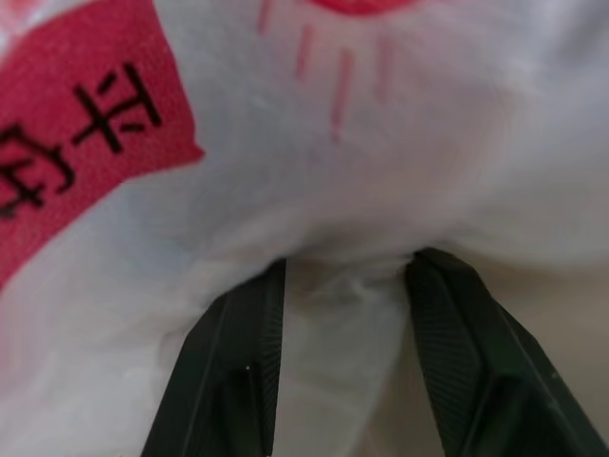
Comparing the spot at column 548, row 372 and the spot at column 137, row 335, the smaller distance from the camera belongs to the spot at column 548, row 372.
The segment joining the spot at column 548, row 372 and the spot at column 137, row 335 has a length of 0.08 metres.
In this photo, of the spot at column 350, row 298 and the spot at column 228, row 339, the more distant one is the spot at column 350, row 298.
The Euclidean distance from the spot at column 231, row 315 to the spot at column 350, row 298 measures 0.03 metres.
